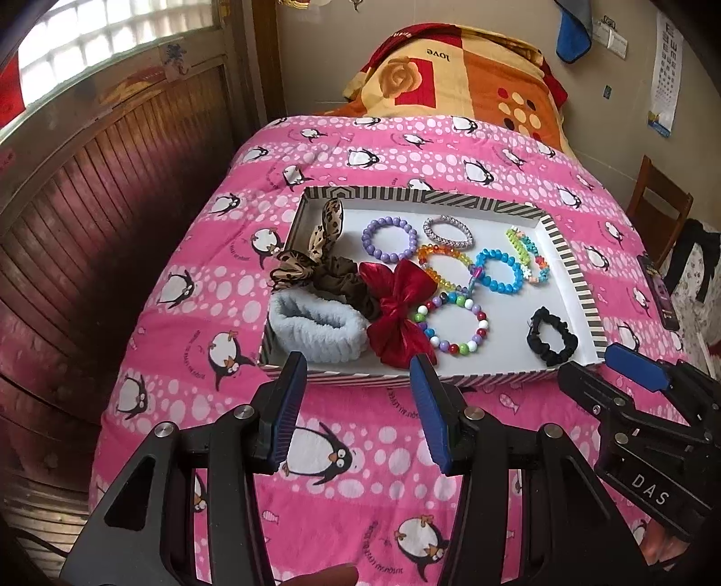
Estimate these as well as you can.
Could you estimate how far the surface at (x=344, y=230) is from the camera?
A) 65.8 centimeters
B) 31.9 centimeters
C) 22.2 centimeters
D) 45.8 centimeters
B
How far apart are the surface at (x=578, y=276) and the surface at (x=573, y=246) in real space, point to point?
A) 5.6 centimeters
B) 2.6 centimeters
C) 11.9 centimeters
C
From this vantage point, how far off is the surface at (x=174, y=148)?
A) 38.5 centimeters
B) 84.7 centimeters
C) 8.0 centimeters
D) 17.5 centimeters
A
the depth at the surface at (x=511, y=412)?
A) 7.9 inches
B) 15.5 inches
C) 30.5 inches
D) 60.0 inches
A
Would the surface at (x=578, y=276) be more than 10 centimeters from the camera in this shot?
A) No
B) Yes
B
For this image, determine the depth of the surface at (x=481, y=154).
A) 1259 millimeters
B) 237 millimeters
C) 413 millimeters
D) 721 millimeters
C
